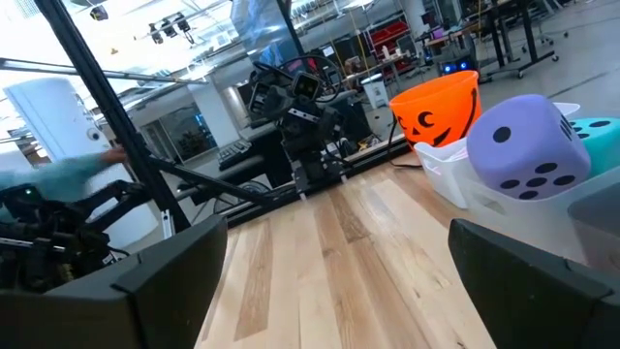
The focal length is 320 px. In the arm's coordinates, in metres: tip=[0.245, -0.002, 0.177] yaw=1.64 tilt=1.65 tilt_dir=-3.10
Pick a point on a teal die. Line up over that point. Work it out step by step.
Teal die: pixel (597, 130)
Where the gripper would land: below the image
Offset right in the image ~ 0.269 m
Offset up in the image ~ 0.230 m
Image right, in the arm's axes = (cos(yaw), sin(yaw)) = (cos(1.64), sin(1.64)) = (-0.069, 0.998)
Image up, in the arm's axes = (-sin(yaw), cos(yaw)) = (-0.998, -0.069)
Move = offset right * image right + offset up * image up = 0.269 * (-0.069, 0.998) + 0.230 * (-0.998, -0.069) = (-0.248, 0.253) m
Goal = tip + move = (0.245, -0.002) + (-0.248, 0.253) = (-0.003, 0.251) m
Length of the move = sqrt((-0.248)**2 + 0.253**2) = 0.354 m
Lined up before the move (within 0.02 m)? 0.354 >= 0.02, so no
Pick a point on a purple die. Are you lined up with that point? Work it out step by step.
Purple die: pixel (526, 149)
Where the gripper would land: below the image
Offset right in the image ~ 0.171 m
Offset up in the image ~ 0.188 m
Image right, in the arm's axes = (cos(yaw), sin(yaw)) = (cos(1.64), sin(1.64)) = (-0.069, 0.998)
Image up, in the arm's axes = (-sin(yaw), cos(yaw)) = (-0.998, -0.069)
Move = offset right * image right + offset up * image up = 0.171 * (-0.069, 0.998) + 0.188 * (-0.998, -0.069) = (-0.199, 0.158) m
Goal = tip + move = (0.245, -0.002) + (-0.199, 0.158) = (0.046, 0.156) m
Length of the move = sqrt((-0.199)**2 + 0.158**2) = 0.254 m
Lined up (within 0.02 m)? 0.254 >= 0.02, so no
